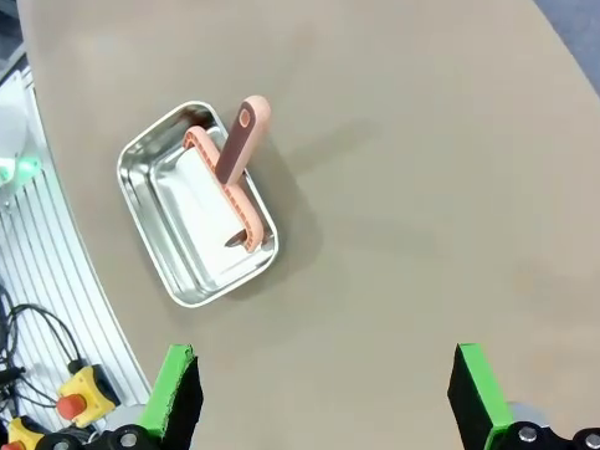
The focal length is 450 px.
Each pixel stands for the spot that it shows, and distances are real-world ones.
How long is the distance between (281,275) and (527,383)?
10.92 inches

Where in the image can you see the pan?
(172, 226)

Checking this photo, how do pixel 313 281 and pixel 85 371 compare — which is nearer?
pixel 313 281

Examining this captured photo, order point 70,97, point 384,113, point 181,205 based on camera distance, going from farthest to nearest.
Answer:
point 70,97 > point 181,205 > point 384,113

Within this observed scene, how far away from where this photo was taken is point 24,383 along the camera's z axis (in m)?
0.728

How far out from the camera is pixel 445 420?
16.30 inches

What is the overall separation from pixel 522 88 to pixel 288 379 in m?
0.388

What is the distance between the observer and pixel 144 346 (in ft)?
1.639

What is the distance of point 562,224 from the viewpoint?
1.294 ft

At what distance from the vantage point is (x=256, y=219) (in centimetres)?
41.5

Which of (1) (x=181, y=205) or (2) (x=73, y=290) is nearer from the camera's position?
(1) (x=181, y=205)

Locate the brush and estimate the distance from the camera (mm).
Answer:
(237, 153), 369 mm

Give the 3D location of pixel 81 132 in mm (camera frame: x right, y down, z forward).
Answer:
(-287, -122, 538)

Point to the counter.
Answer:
(460, 121)

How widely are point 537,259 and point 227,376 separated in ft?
1.137

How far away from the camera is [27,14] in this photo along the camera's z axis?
1.931 feet

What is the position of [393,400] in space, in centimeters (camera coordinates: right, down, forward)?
(9.3, 17.9, 42.8)

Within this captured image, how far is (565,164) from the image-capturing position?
0.395 meters

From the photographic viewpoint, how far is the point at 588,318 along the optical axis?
383mm

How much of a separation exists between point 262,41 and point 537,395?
0.482 m
